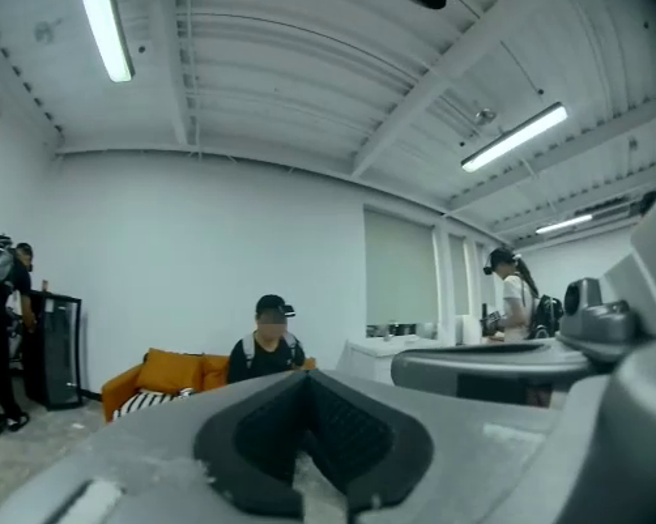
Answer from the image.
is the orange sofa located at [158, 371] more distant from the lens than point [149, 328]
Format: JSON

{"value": false}

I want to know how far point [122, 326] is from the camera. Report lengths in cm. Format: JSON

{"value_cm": 112.1}

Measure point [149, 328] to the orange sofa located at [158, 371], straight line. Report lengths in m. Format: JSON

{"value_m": 0.433}

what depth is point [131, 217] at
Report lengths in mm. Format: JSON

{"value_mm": 1306}

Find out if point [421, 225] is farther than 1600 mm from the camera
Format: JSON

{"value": true}

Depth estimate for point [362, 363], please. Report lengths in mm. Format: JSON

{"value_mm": 1684}

